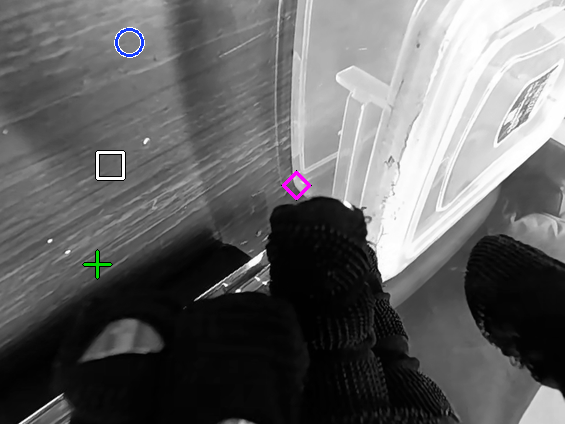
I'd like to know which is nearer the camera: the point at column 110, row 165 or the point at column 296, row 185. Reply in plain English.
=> The point at column 110, row 165, by the look of it.
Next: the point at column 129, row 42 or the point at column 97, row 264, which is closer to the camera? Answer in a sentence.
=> It looks like the point at column 129, row 42 is nearer.
